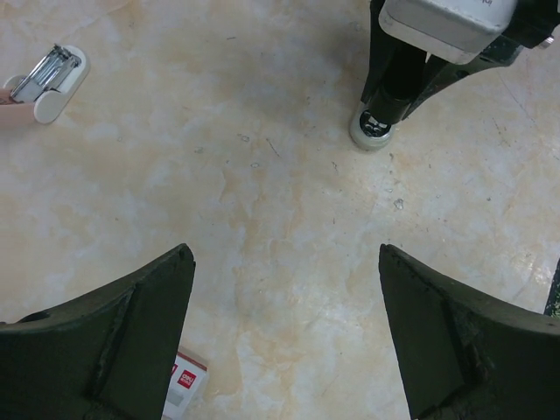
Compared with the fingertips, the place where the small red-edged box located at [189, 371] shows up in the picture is lower.
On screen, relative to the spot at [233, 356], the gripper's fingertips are higher.
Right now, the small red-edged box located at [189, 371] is 0.151 m from the gripper tips.
